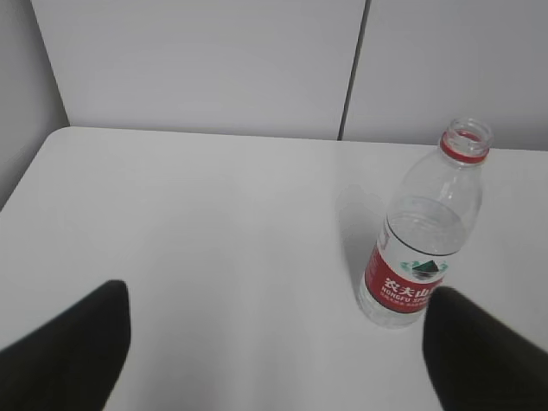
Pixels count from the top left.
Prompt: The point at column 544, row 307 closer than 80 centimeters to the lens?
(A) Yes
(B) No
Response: (A)

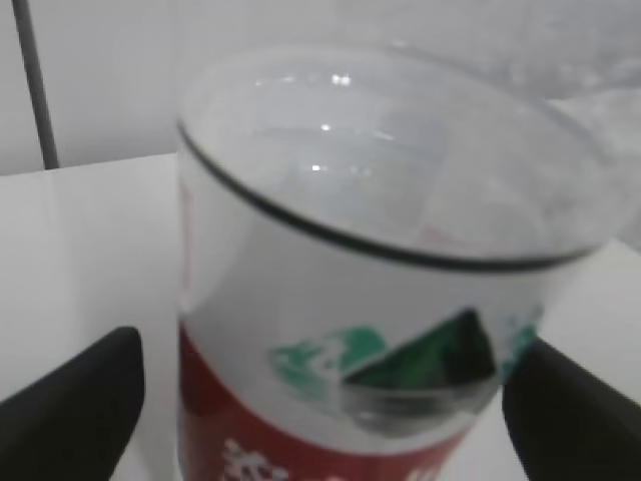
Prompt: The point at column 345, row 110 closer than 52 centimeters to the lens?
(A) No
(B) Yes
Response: (B)

